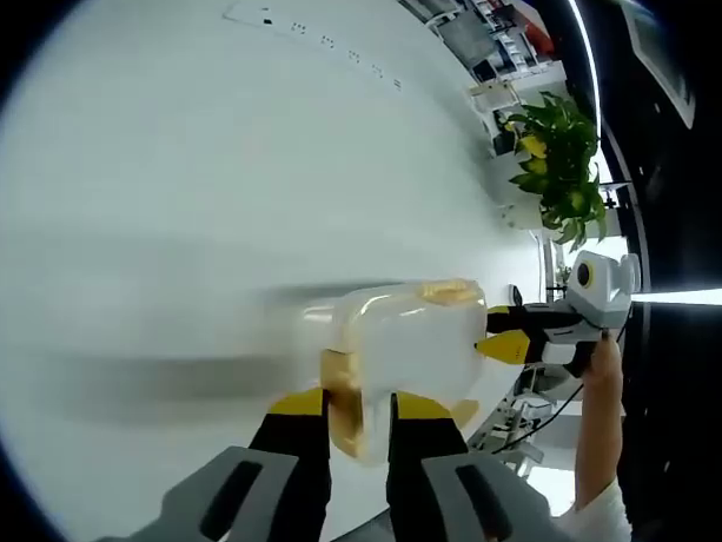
the broad white table seen at (224, 160) depth (from camera): 14.1 centimetres
farthest of point (207, 334) and the leafy green potted plant seen at (560, 160): the leafy green potted plant seen at (560, 160)
depth of point (411, 187): 28.2 centimetres
estimated depth of point (186, 291): 12.1 centimetres
camera depth of point (348, 431): 10.5 centimetres
straight-line distance the broad white table seen at (224, 160) to the leafy green potted plant seen at (560, 160): 56.0 centimetres
point (505, 180) depth from viewpoint: 49.7 centimetres
nearest to cam (point (266, 218)|point (470, 192)): point (266, 218)
